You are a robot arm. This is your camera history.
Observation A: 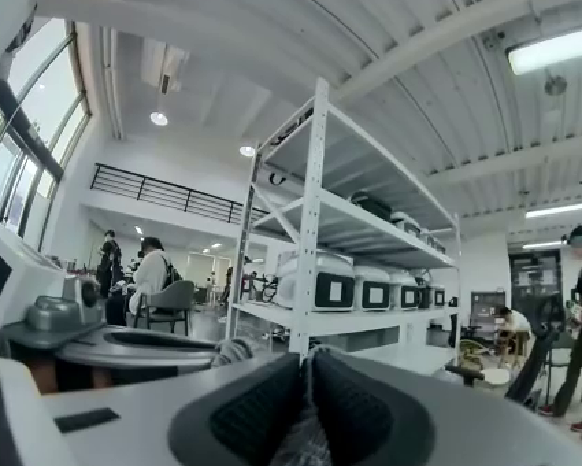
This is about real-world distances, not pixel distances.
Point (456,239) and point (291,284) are 1.93m apart.
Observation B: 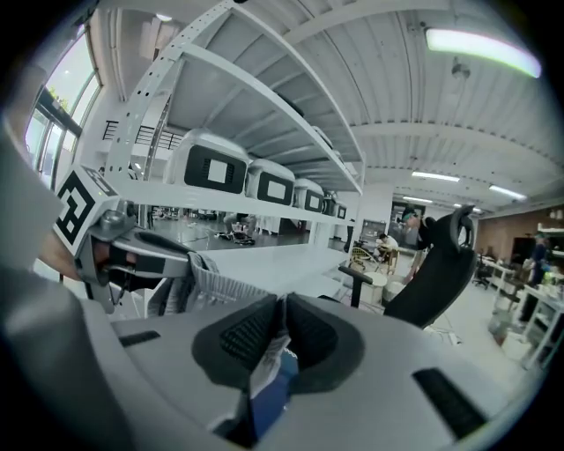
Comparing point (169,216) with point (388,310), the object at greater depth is point (169,216).
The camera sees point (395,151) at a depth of 2.31m.
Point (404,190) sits 3.72m from the camera.
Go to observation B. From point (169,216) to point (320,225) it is 4.91m.
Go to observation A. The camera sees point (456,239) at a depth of 1.74m.
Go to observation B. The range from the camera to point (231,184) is 0.50m.
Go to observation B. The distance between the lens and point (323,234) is 2.02m.
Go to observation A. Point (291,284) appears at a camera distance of 0.83m.
